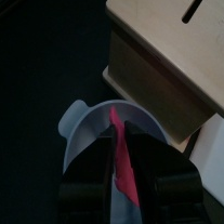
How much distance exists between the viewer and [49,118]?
318 millimetres

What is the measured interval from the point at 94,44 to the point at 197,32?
8.84 inches

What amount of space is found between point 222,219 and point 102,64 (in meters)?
0.30

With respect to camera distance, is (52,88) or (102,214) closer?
(102,214)

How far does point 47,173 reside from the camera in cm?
28.9

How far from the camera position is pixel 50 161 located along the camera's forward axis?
0.29 meters

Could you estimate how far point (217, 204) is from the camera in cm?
28.0

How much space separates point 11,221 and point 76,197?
0.26 metres

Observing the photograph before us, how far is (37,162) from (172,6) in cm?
28.1

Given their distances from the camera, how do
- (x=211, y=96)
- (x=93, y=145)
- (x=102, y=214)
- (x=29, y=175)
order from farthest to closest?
(x=29, y=175) > (x=211, y=96) > (x=93, y=145) > (x=102, y=214)

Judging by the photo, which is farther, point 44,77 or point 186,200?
point 44,77

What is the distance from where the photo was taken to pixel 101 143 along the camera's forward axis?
0.342 ft

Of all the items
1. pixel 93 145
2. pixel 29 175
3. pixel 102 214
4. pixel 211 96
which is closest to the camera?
pixel 102 214

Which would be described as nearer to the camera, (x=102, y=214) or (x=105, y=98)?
(x=102, y=214)

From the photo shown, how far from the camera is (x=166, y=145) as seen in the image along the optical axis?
96 millimetres

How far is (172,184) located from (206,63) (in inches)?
6.48

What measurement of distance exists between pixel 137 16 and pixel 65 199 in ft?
0.62

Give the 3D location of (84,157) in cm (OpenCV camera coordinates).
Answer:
(-1.4, 1.8, 9.0)

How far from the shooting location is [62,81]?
0.34 meters

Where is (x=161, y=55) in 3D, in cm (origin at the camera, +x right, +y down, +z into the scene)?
(5.9, -5.0, 20.0)

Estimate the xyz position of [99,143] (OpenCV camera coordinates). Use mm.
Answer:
(-8, 14, 104)

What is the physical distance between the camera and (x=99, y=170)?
80mm

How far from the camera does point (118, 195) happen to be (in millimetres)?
269
